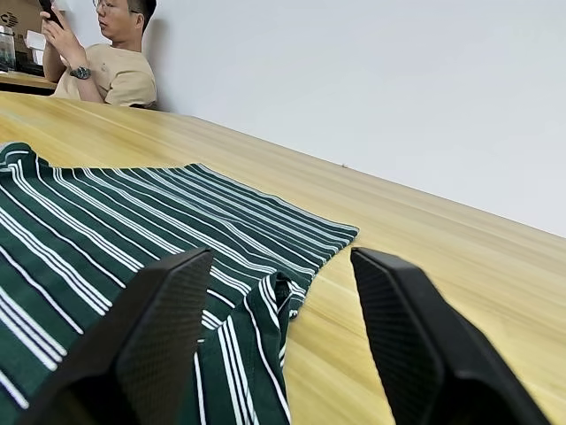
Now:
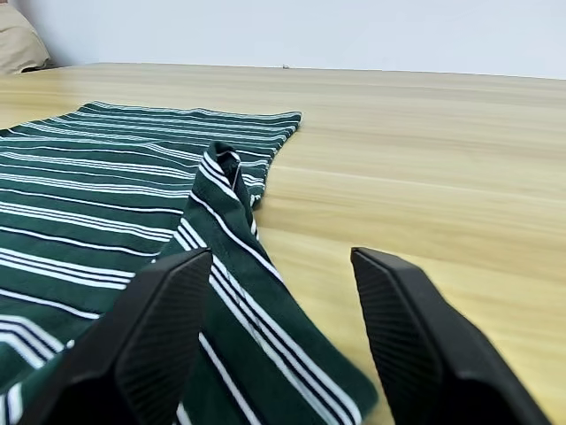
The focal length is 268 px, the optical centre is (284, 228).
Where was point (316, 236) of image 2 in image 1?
[341, 373]
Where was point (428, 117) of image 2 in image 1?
[467, 262]
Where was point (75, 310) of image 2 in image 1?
hidden
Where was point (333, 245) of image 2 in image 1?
[356, 391]
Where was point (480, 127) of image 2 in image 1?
[517, 291]
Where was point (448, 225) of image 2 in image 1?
hidden
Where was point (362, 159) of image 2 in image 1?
hidden
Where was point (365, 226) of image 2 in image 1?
hidden
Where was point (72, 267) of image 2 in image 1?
hidden
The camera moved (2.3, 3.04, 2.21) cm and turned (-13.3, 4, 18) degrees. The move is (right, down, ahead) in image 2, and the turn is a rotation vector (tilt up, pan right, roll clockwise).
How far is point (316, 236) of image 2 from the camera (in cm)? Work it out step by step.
Match in image 1: (341, 373)
Lens distortion: small
Without the rotation = (341, 373) rotated by (13.3, -4, -18) degrees = (347, 281)
Disparity in y = 281 - 236 = 45 px
Pixels from centre = 281 - 228 = 53 px
Depth = (focal length * move down - pixels from centre * move ahead) / disparity = (268 * 3.04 - 53 * 2.21) / 45 = (814.72 - 117.13) / 45 = 697.59 / 45 = 15.5 cm
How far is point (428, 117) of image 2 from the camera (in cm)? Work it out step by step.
Match in image 1: (467, 262)
Lens distortion: small
Without the rotation = (467, 262) rotated by (13.3, -4, -18) degrees = (436, 146)
Disparity in y = 146 - 117 = 29 px
Pixels from centre = 146 - 228 = -82 px
Depth = (focal length * move down - pixels from centre * move ahead) / disparity = (268 * 3.04 - (-82) * 2.21) / 29 = (814.72 - (-181.22)) / 29 = 995.94 / 29 = 34.3 cm
